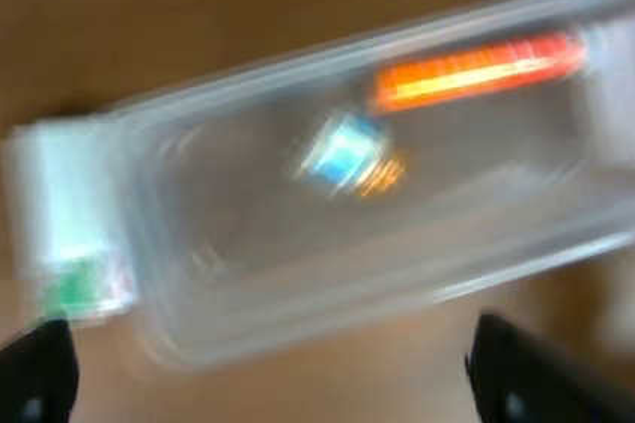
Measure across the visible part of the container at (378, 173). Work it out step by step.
True size ≈ 19.1 cm
Opposite edges: (396, 29), (470, 290)
Size in pixels = √((470 − 396)² + (290 − 29)²) = 271 px
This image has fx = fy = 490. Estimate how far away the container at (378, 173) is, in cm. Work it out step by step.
Distance from the camera = focal length × true size ÷ size in pixels = 490 × 19.1 ÷ 271 = 34.5 cm
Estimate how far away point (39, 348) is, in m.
0.081
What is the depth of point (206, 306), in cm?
34.0
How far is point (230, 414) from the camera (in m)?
0.345
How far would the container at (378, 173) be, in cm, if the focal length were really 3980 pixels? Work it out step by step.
Distance from the camera = focal length × true size ÷ size in pixels = 3980 × 19.1 ÷ 271 = 280.5 cm
